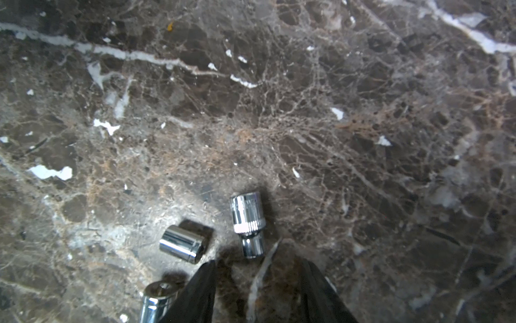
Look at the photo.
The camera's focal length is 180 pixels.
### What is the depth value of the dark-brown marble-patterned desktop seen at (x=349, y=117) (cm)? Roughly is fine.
It's about 10 centimetres away.

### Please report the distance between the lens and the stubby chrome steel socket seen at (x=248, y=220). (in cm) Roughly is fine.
It's roughly 9 centimetres from the lens.

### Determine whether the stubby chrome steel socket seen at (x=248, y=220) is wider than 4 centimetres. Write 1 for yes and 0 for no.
0

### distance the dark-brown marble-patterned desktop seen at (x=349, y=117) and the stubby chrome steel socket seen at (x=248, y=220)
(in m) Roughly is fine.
About 0.08 metres, straight-line.

